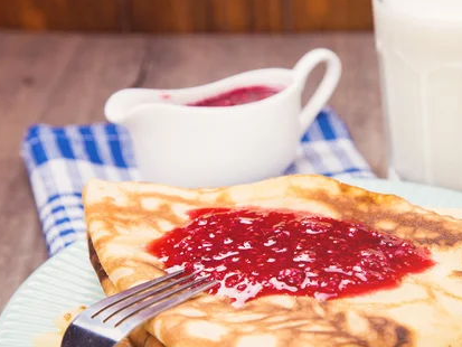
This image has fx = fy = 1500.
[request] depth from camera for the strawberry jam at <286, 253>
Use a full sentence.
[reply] The camera is separated from the strawberry jam at <286, 253> by 588 mm.
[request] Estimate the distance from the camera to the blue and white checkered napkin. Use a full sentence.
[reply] Along the camera's viewing axis, the blue and white checkered napkin is 779 mm out.
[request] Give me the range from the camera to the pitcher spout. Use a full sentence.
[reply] From the lens, the pitcher spout is about 730 mm away.
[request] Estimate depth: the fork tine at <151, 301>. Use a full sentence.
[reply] The range from the camera to the fork tine at <151, 301> is 561 mm.
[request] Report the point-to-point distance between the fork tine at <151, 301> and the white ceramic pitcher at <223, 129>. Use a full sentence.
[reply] The distance of the fork tine at <151, 301> from the white ceramic pitcher at <223, 129> is about 175 mm.
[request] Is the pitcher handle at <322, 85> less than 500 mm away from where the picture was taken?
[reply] no
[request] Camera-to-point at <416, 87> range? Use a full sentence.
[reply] The camera is separated from the point at <416, 87> by 723 mm.
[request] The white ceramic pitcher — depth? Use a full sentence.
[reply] The white ceramic pitcher has a depth from the camera of 720 mm.
